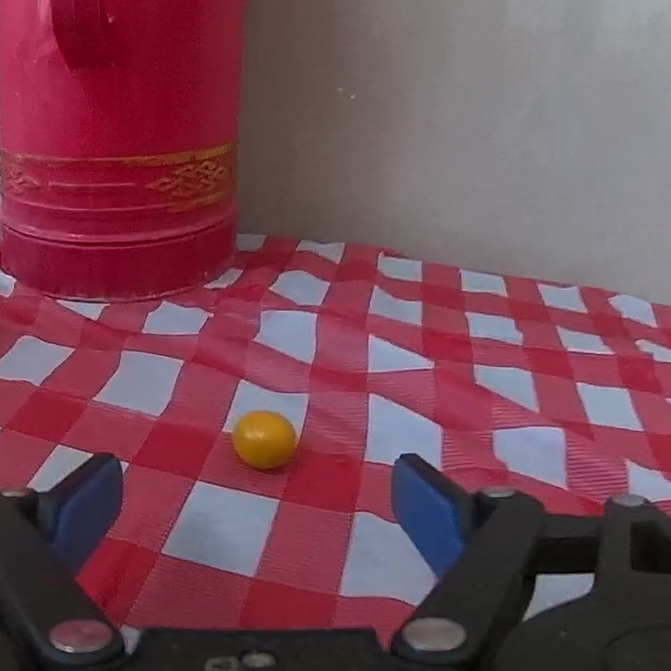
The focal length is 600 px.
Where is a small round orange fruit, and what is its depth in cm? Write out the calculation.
Location: (264, 439)
Opposite edges: (243, 415), (286, 464)
Size in the image = √((286 − 243)² + (464 − 415)²) = 65 px
Real size ≈ 2.3 cm
Distance from the camera = focal length × real size ÷ size in the image = 600 × 2.3 ÷ 65 = 21.2 cm
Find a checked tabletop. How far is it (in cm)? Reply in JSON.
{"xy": [555, 389], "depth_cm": 26.0}
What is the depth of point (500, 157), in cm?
37.3
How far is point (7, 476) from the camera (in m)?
0.19
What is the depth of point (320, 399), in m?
0.24
